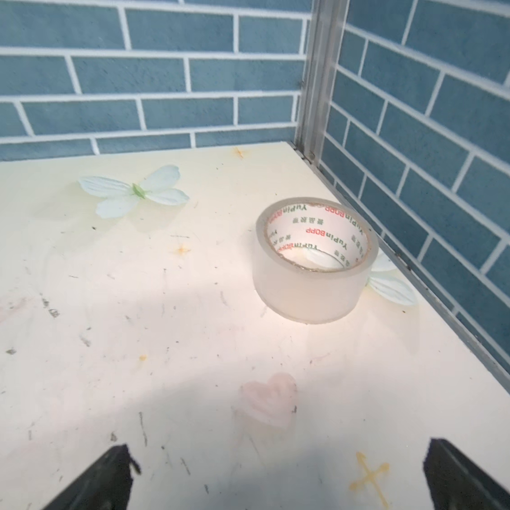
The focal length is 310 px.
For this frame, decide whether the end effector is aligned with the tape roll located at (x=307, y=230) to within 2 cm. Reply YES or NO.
NO.
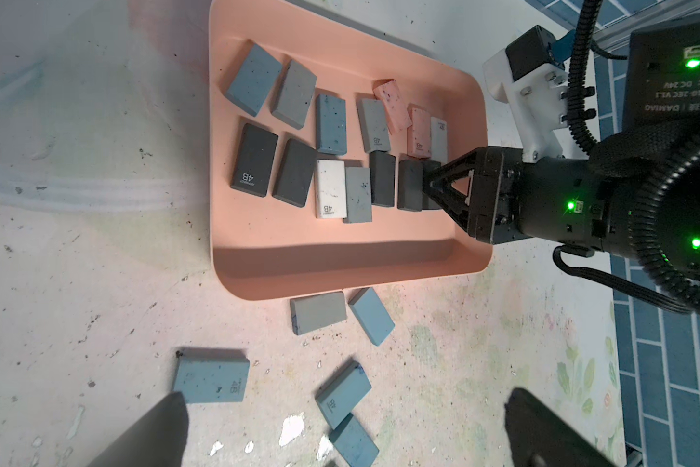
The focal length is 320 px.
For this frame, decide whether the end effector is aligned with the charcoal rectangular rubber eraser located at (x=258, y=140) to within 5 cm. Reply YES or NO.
NO.
